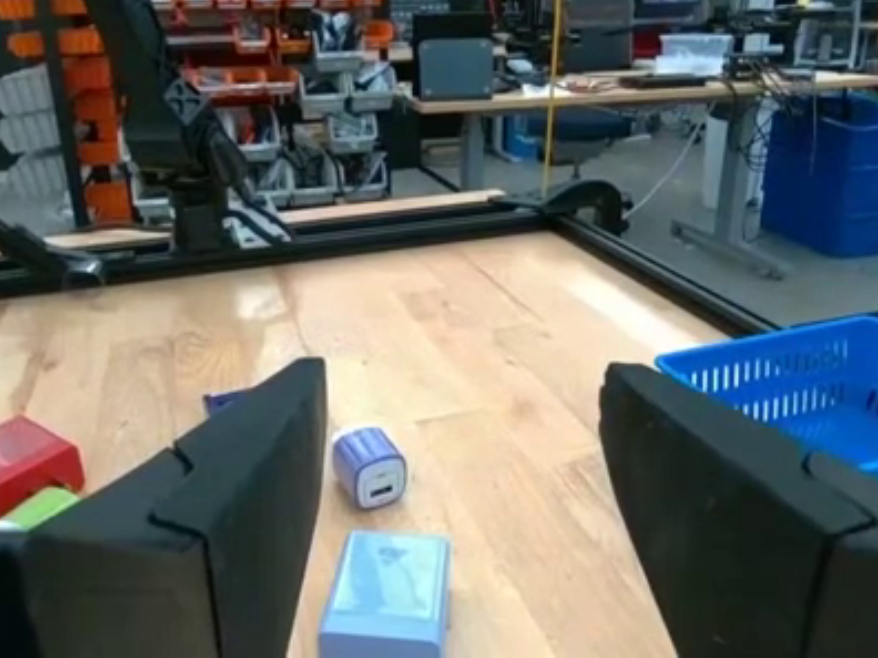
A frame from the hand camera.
Where is the blue block at (384, 610) left-right relative to the gripper fingers, and how far?

Maybe 0.013 m left.

How far is the red plug block at (16, 459) from the end effector fingertips?

That's about 0.333 m.

Distance from the jaw tips to the blue block at (384, 610) along the approach axis?

Close to 0.107 m.

